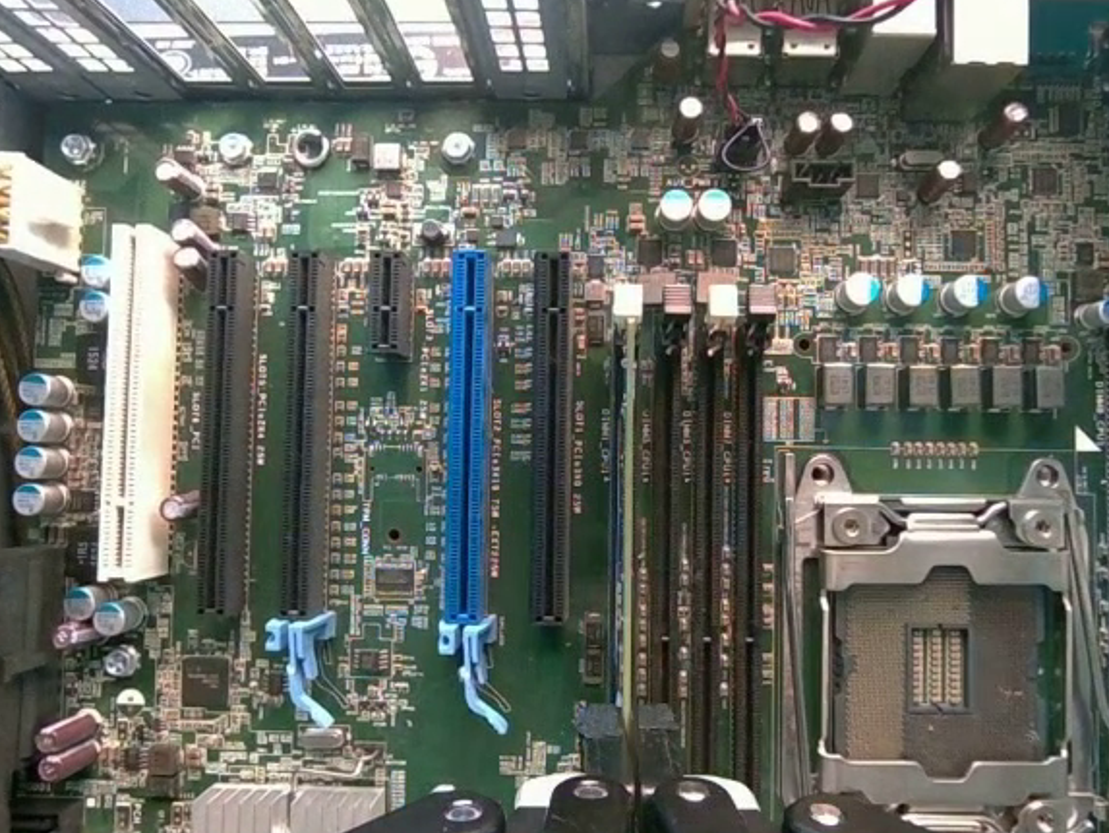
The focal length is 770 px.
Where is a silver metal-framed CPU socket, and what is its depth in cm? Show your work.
Pixel: (941, 667)
Edge pixels: (784, 666), (1100, 666)
Size in pixels = 1100 - 784 = 316 px
Physical size: about 7.6 cm
Distance = focal length * physical size / size in pixels = 770 * 7.6 / 316 = 18.5 cm
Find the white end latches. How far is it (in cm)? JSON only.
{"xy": [626, 303], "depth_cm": 17.4}
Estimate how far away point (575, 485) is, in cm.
19.1
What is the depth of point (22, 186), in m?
0.176
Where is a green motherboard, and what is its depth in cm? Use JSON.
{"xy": [389, 463], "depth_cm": 19.3}
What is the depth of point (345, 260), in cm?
19.5
